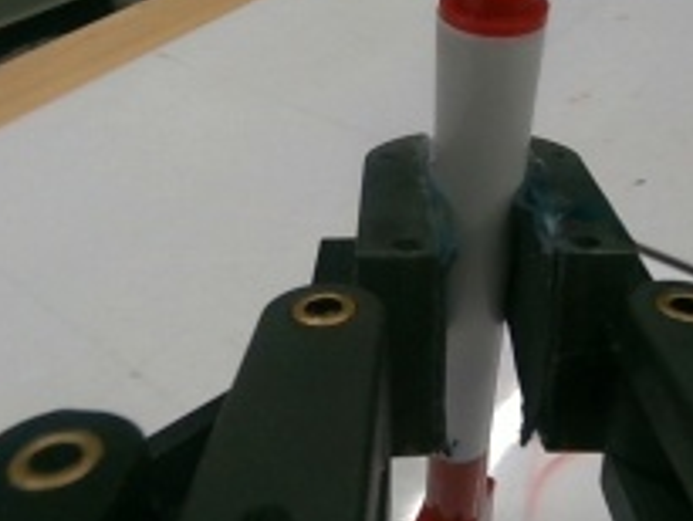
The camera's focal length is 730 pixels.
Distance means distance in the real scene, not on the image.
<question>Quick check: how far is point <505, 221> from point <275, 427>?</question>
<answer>About 4.7 cm, straight-line.</answer>
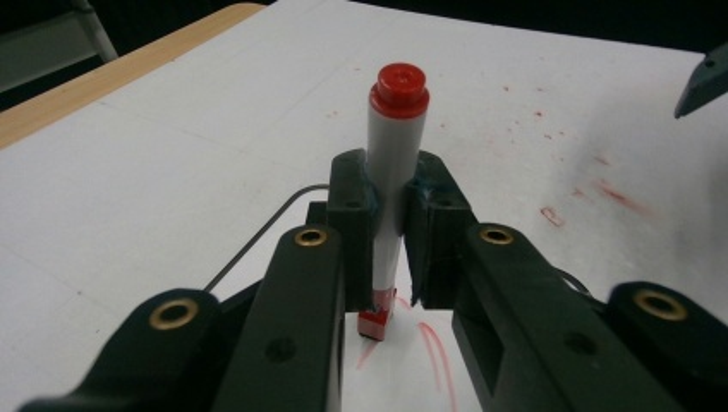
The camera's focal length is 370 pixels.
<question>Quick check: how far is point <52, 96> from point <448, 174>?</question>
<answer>About 39.4 cm, straight-line.</answer>
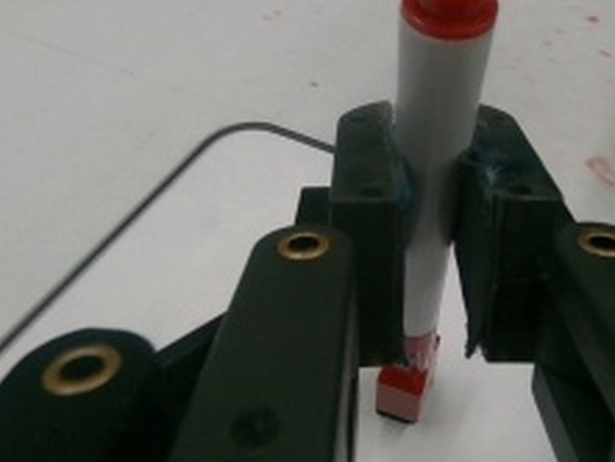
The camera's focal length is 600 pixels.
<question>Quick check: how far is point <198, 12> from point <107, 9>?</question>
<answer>About 4.3 cm, straight-line.</answer>
